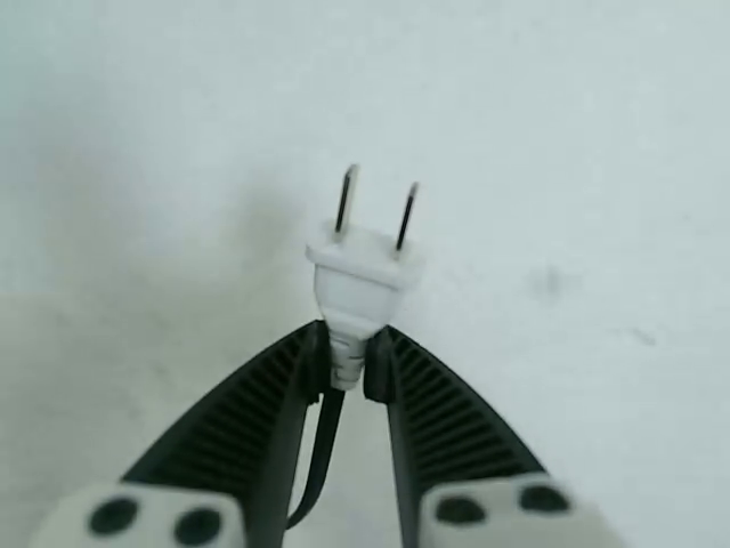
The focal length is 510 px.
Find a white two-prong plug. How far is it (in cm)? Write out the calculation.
Pixel: (366, 268)
Edges: (307, 248), (399, 298)
Size in the image = √((399 − 307)² + (298 − 248)²) = 105 px
True size ≈ 2.4 cm
Distance = focal length × true size ÷ size in the image = 510 × 2.4 ÷ 105 = 11.7 cm
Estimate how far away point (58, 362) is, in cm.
18.0
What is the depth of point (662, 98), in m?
0.137
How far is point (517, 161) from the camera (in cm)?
14.5
